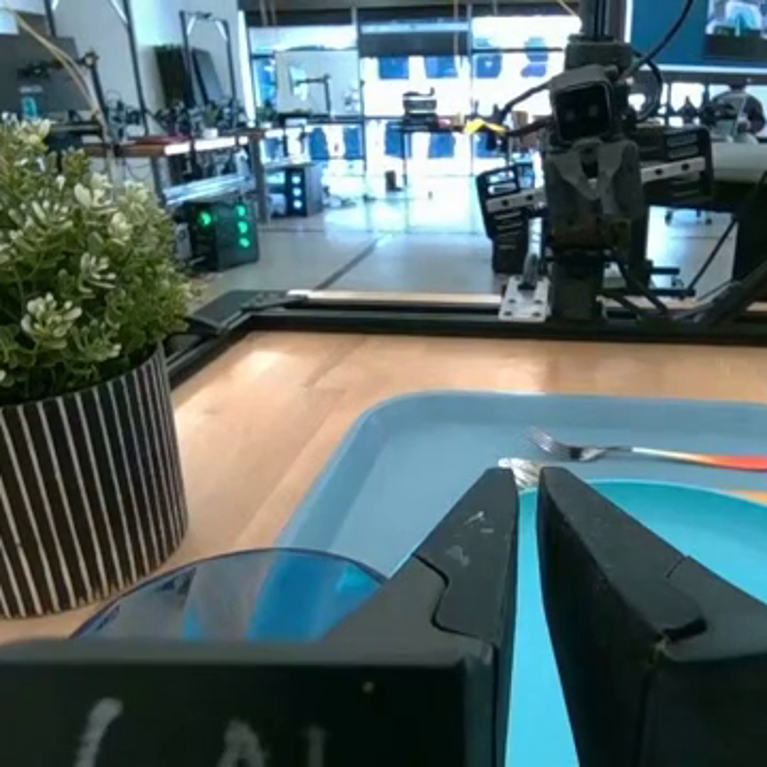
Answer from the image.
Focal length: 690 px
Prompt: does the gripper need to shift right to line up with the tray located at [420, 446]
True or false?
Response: false

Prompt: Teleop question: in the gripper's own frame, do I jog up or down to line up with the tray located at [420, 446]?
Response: down

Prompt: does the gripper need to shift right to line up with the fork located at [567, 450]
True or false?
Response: true

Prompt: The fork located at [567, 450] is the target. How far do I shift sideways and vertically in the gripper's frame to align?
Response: right 2.4 inches, down 6.1 inches

